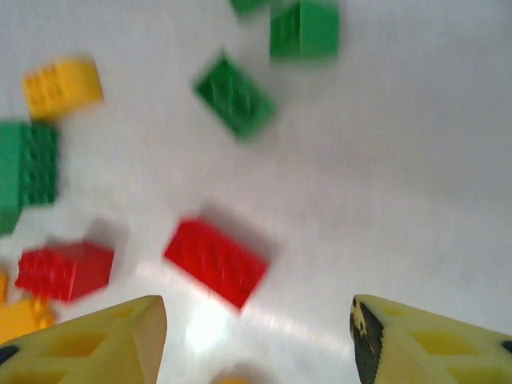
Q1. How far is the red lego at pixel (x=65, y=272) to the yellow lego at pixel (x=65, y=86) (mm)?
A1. 133

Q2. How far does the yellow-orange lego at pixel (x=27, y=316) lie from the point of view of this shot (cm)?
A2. 24.8

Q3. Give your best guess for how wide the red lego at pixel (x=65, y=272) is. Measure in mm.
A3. 38

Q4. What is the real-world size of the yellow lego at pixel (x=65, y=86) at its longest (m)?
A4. 0.056

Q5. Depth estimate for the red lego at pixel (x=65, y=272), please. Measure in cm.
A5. 20.6

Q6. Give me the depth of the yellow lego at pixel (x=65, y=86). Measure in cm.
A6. 22.7

